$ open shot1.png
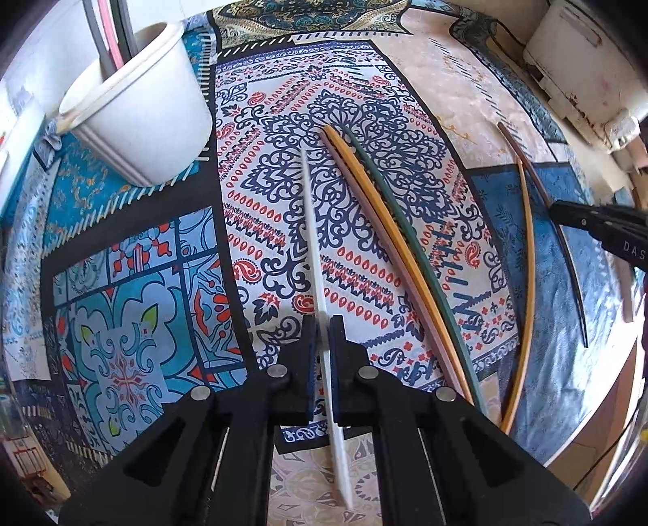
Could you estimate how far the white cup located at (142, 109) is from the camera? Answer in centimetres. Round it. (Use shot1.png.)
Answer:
The white cup located at (142, 109) lies at roughly 8 cm from the camera.
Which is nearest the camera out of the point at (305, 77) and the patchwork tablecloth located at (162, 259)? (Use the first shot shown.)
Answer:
In the comparison between the point at (305, 77) and the patchwork tablecloth located at (162, 259), the closer to the camera is the patchwork tablecloth located at (162, 259).
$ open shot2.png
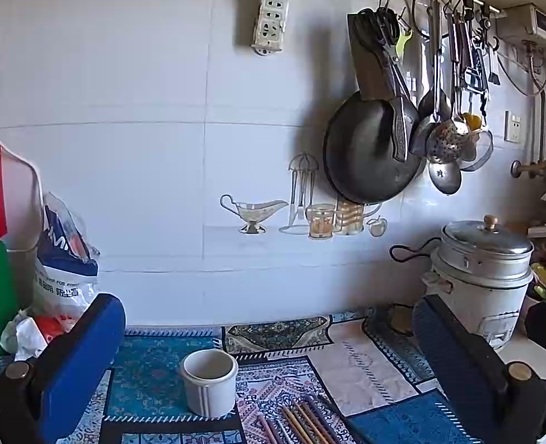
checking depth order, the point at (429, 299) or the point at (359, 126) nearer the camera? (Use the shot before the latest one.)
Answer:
Between the point at (429, 299) and the point at (359, 126), the one more in the foreground is the point at (429, 299).
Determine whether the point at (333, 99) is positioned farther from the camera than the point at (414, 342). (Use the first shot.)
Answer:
Yes
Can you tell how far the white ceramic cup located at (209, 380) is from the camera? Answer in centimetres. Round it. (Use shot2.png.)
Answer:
The camera sees the white ceramic cup located at (209, 380) at a depth of 48 cm.
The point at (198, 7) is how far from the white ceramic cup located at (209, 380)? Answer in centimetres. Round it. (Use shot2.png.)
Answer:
The Euclidean distance from the white ceramic cup located at (209, 380) to the point at (198, 7) measures 65 cm.
